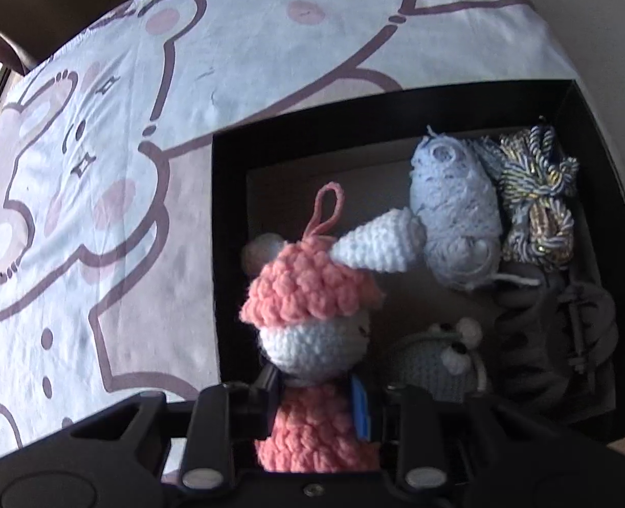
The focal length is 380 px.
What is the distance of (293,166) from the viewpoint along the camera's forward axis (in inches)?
8.95

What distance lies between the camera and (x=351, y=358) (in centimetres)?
11.7

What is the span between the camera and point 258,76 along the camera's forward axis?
28.2 cm

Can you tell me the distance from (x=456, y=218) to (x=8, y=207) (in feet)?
1.543

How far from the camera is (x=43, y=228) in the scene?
1.020ft

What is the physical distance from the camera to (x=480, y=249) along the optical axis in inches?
6.74

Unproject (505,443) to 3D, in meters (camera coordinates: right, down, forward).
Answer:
(0.037, 0.036, 0.060)

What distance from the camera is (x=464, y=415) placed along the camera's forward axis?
0.080 meters

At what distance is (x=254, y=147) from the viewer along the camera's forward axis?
0.665ft

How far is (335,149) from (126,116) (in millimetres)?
226

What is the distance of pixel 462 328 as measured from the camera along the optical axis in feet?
0.541

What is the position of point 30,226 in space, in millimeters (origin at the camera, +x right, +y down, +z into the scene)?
(-296, -33, 320)

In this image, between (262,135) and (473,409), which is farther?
(262,135)

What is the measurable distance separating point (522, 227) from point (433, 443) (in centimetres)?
13.8

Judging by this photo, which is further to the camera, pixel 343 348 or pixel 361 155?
pixel 361 155

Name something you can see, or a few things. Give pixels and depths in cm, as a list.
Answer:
- pink crochet doll (310,330): 11.4 cm
- black box (228,248): 18.4 cm

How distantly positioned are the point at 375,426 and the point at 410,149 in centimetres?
17.3
